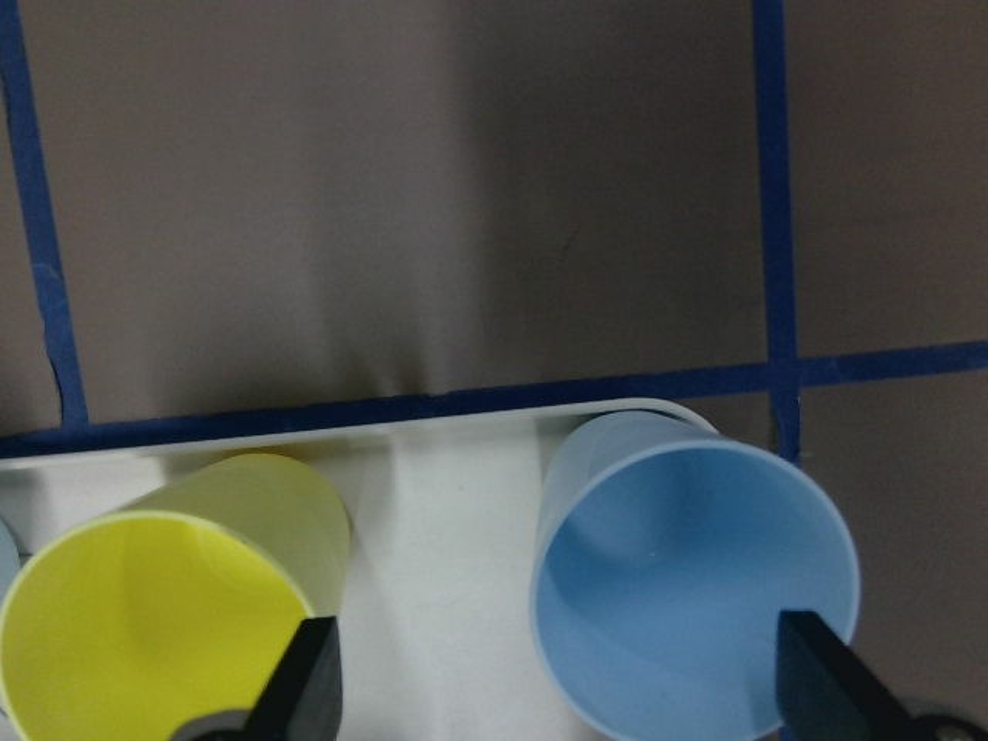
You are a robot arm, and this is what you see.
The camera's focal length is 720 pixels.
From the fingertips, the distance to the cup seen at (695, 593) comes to 7.5 centimeters.
